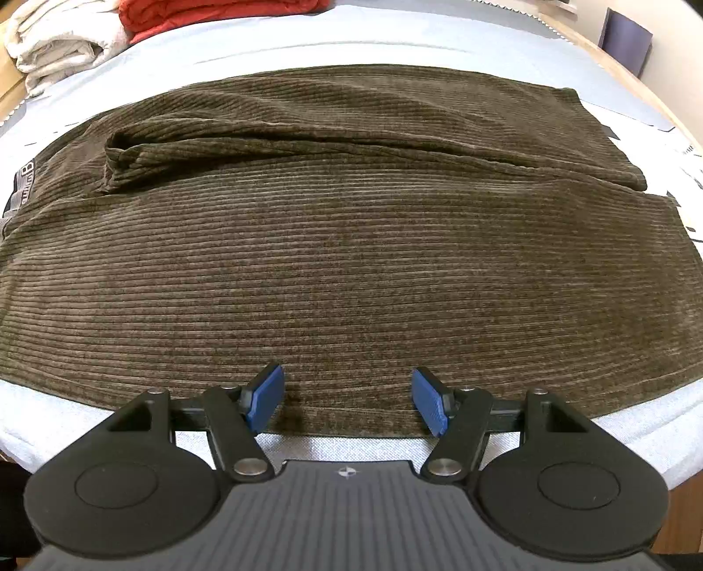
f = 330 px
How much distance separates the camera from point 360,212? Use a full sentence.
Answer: Judging by eye, point 360,212 is 0.254m from the camera.
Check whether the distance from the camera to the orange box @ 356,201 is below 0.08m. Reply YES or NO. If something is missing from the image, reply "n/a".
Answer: n/a
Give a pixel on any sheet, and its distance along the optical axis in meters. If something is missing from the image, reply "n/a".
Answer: 351,447, 0.174m
